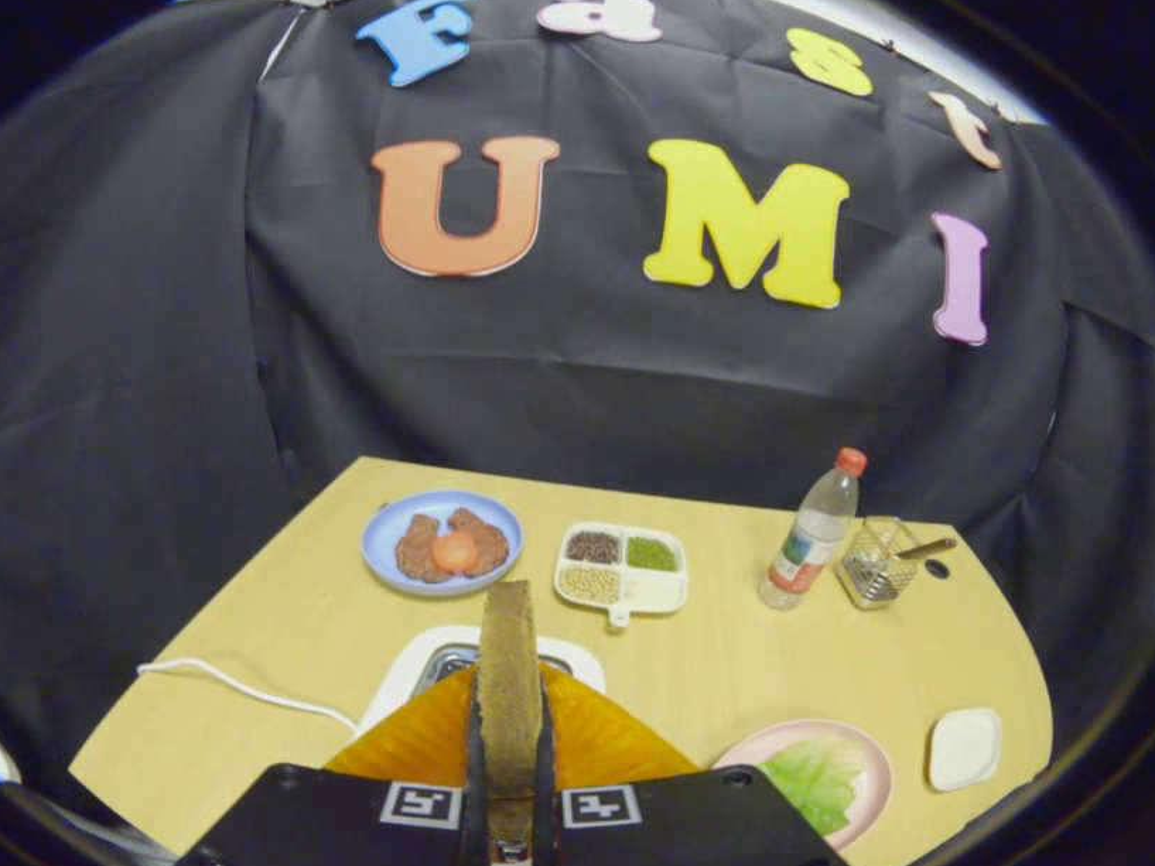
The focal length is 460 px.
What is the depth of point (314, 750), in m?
0.276
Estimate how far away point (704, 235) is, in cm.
62.3
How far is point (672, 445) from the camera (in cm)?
79.2
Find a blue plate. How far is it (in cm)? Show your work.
Location: (443, 502)
Edge pixels: (361, 543), (522, 543)
Span in pixels = 522 - 361 = 161 px
Real span ≈ 20.7 cm
Distance = focal length * real span / span in pixels = 460 * 20.7 / 161 = 59.1 cm
